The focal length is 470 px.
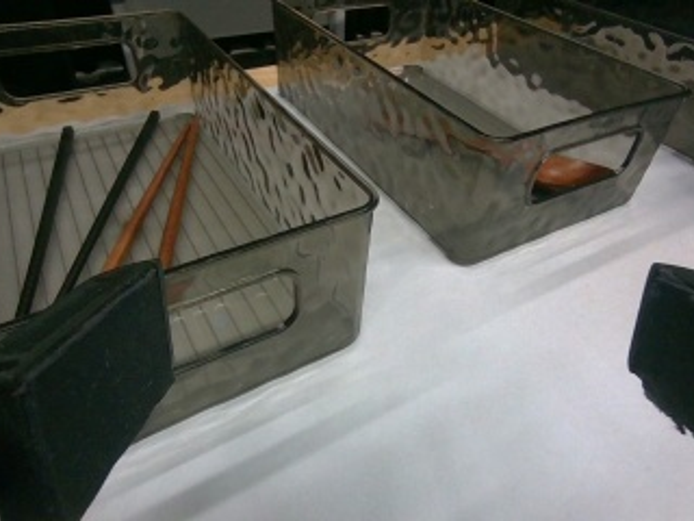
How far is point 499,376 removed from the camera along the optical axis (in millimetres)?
206

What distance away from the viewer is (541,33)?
0.33m

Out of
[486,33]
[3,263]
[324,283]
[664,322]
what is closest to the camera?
[664,322]

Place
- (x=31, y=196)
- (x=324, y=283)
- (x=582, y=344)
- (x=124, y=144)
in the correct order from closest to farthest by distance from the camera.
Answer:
1. (x=324, y=283)
2. (x=582, y=344)
3. (x=31, y=196)
4. (x=124, y=144)

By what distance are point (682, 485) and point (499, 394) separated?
72 millimetres

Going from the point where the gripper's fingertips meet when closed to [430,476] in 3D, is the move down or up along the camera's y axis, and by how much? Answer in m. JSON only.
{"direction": "down", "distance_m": 0.072}

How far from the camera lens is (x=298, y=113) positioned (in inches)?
15.07

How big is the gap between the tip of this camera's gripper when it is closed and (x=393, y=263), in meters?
0.14

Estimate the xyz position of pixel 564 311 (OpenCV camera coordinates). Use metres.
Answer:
(0.110, 0.026, 0.236)

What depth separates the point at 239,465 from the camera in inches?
6.84

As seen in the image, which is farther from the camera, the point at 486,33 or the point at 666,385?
the point at 486,33

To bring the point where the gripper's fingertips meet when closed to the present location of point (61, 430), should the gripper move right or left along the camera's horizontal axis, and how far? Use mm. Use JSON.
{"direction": "left", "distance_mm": 46}

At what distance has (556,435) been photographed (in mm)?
187

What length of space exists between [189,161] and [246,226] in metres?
0.08

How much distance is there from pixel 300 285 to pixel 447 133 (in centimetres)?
11.2

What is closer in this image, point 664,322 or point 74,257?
point 664,322

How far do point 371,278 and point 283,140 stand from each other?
0.08m

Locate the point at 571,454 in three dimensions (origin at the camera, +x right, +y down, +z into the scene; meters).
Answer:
(0.088, 0.076, 0.181)

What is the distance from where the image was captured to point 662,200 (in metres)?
0.32

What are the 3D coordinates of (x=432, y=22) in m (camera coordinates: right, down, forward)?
(0.079, -0.217, 0.428)

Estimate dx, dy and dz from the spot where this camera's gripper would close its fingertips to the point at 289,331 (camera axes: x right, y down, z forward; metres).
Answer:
(-0.034, 0.019, 0.069)

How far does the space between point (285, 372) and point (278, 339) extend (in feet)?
0.08

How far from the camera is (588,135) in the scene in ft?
0.77

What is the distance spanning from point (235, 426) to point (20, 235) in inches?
6.85

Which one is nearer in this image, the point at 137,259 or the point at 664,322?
the point at 664,322

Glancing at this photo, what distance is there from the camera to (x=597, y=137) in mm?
241

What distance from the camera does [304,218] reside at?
233mm
